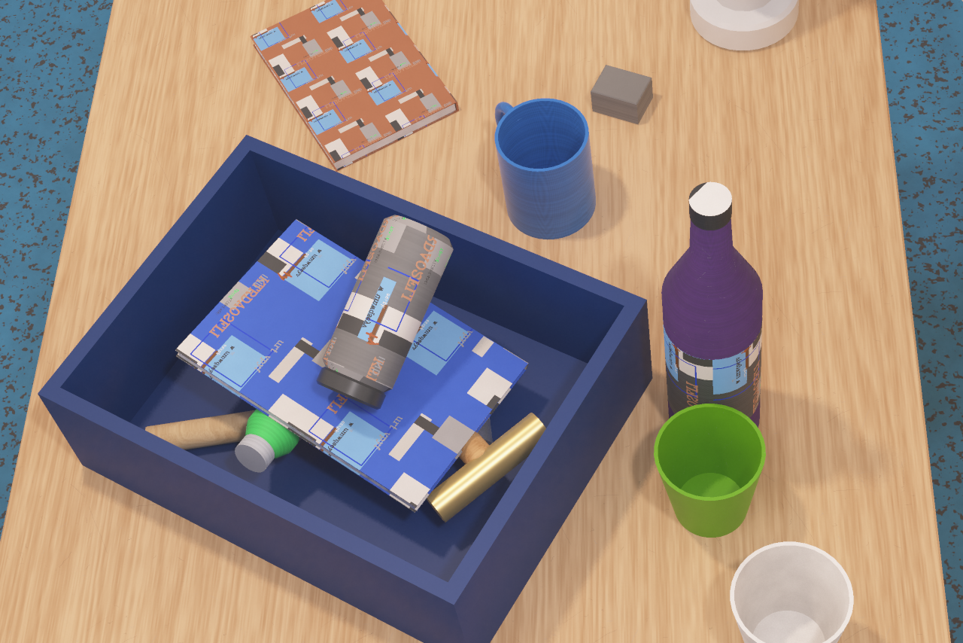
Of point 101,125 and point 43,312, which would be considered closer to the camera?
point 101,125

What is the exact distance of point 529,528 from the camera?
1.37m

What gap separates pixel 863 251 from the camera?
1.56 meters

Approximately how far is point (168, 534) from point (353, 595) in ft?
0.61

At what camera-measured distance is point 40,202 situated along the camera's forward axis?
2619mm

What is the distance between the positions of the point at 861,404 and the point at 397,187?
1.577 feet

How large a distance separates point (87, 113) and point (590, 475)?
4.901 ft

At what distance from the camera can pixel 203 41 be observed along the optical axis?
5.905 ft

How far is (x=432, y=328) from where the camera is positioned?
148.3 cm

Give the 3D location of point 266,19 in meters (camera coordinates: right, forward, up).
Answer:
(-0.220, 1.806, 0.308)

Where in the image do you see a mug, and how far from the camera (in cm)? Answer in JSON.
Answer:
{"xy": [543, 146], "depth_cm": 162.3}

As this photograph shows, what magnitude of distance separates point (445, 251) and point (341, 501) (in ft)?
0.78

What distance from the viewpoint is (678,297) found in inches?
51.62

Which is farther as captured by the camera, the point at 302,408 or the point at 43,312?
the point at 43,312

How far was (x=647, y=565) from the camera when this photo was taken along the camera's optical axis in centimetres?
141.8

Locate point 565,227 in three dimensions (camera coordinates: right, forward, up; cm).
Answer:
(7.6, 159.8, 8.5)

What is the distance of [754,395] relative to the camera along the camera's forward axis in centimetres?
141.7

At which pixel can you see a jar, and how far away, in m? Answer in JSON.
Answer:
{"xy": [384, 310], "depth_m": 1.388}

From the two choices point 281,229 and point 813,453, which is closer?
point 813,453
